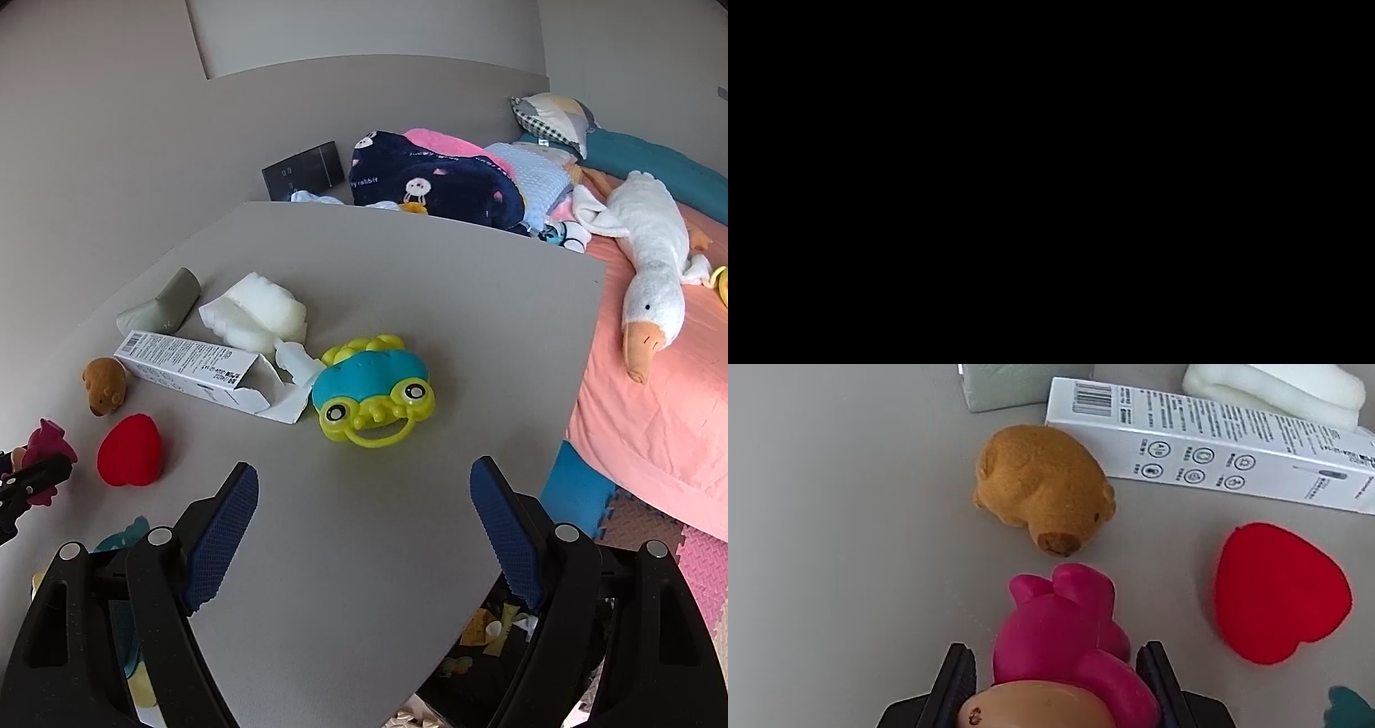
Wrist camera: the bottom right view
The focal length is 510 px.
1. Not the length, the width: how wide is the brown plush at pixel (1045, 485)?
around 1.8 inches
2. Which of these two is further from the camera: the grey table at pixel (729, 517), the red heart at pixel (1283, 599)?
the grey table
3. Pick the nearer of the grey wedge at pixel (1028, 370) and the brown plush at pixel (1045, 485).
the brown plush
